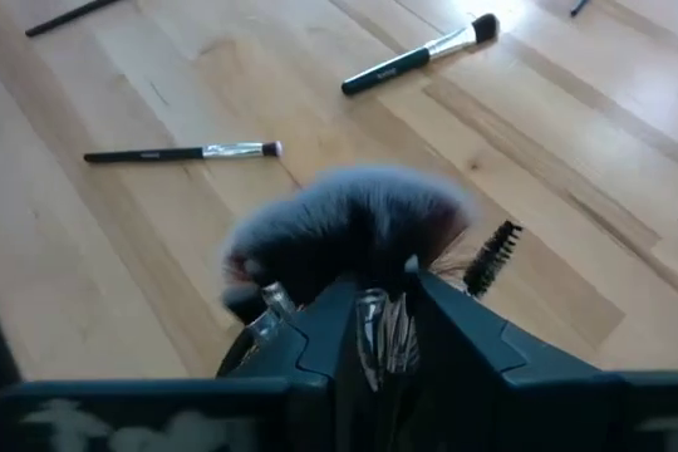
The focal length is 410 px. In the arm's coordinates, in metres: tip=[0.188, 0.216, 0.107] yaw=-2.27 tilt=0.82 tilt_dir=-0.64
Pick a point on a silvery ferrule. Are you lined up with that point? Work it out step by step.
Silvery ferrule: at (374, 329)
Spot straight below the gripper: (392, 292)
Offset right in the picture ≈ -0.004 m
Offset up in the picture ≈ -0.010 m
Picture right, in the arm's axes = (cos(yaw), sin(yaw)) = (cos(-2.27), sin(-2.27)) = (-0.644, -0.765)
Picture up, in the arm's axes = (-sin(yaw), cos(yaw)) = (0.765, -0.644)
Move = offset right × picture right + offset up × picture up = -0.004 × (-0.644, -0.765) + (-0.010) × (0.765, -0.644) = (-0.005, 0.010) m
New position = tip + move = (0.188, 0.216) + (-0.005, 0.010) = (0.183, 0.226) m
Distance to move = √((-0.005)² + 0.010²) = 0.011 m
Lined up (within 0.02 m)? 0.011 < 0.02, so yes
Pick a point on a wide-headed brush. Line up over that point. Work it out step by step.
Wide-headed brush: at (349, 226)
Spot straight below the gripper: (392, 292)
Offset right in the picture ≈ -0.011 m
Offset up in the picture ≈ 0.017 m
Picture right, in the arm's axes = (cos(yaw), sin(yaw)) = (cos(-2.27), sin(-2.27)) = (-0.644, -0.765)
Picture up, in the arm's axes = (-sin(yaw), cos(yaw)) = (0.765, -0.644)
Move = offset right × picture right + offset up × picture up = -0.011 × (-0.644, -0.765) + 0.017 × (0.765, -0.644) = (0.020, -0.003) m
New position = tip + move = (0.188, 0.216) + (0.020, -0.003) = (0.208, 0.213) m
Distance to move = √(0.020² + (-0.003)²) = 0.02022 m
Lined up already (within 0.02 m)? 0.02022 ≥ 0.02, so no
